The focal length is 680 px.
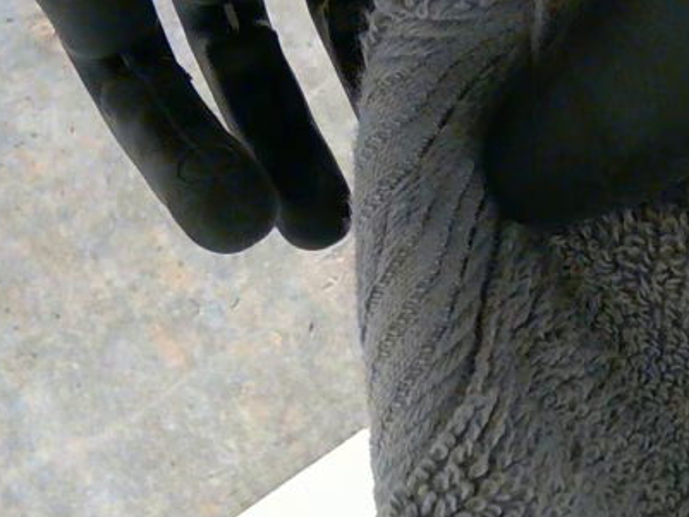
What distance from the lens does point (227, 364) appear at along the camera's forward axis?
0.573 metres

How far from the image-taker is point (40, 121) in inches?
21.45

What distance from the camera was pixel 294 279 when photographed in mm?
576

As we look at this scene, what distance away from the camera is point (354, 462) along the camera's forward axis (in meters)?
0.536

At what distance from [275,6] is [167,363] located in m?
0.306

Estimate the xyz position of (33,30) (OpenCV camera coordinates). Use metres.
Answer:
(-0.236, -0.175, 0.540)

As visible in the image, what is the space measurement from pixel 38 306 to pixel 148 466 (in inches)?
6.09

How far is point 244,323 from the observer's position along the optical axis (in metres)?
0.573

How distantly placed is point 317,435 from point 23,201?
0.299 meters

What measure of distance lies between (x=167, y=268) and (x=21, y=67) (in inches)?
7.37

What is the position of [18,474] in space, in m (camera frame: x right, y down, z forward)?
(-0.255, 0.170, 0.560)

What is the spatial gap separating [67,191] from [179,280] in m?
0.109

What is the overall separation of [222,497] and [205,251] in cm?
20.6

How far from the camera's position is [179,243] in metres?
0.563

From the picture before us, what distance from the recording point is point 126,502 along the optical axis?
1.872 ft

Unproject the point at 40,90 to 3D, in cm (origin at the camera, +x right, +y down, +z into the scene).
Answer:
(-23.2, -13.0, 54.3)

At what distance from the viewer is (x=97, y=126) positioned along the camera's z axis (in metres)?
0.550

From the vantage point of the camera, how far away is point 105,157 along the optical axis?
1.813ft
